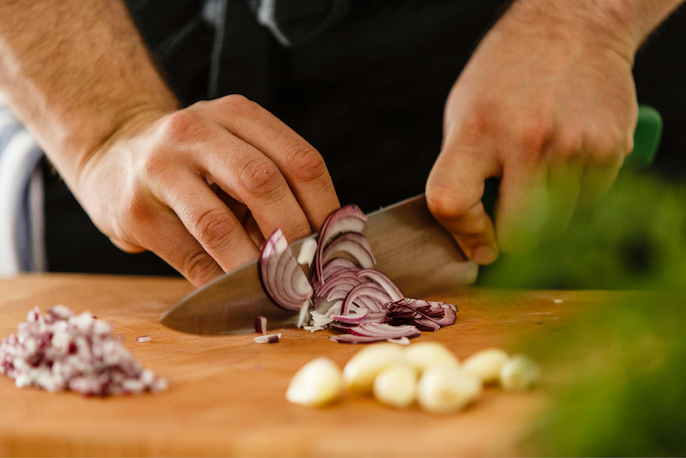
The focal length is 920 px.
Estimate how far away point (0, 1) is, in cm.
67.0
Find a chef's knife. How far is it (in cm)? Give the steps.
Position in the image: (390, 249)
Edge pixels: (163, 321), (453, 241)
Span in pixels = √((453 − 163)² + (321 − 241)²) = 301 px
Real span ≈ 19.6 cm
Distance = focal length × real span / span in pixels = 920 × 19.6 / 301 = 59.9 cm
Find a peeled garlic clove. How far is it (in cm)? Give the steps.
Position in the image: (446, 389)
Edge pixels: (417, 393), (481, 385)
Span in pixels = √((481 − 417)² + (393 − 385)²) = 64 px
Real span ≈ 2.8 cm
Distance = focal length × real span / span in pixels = 920 × 2.8 / 64 = 40.2 cm
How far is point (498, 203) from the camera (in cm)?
62.3
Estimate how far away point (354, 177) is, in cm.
79.5
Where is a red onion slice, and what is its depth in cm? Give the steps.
Position in the image: (286, 278)
Edge pixels: (270, 235), (298, 310)
Span in pixels = √((298 − 270)² + (310 − 235)²) = 80 px
Real span ≈ 4.8 cm
Distance = focal length × real span / span in pixels = 920 × 4.8 / 80 = 55.2 cm
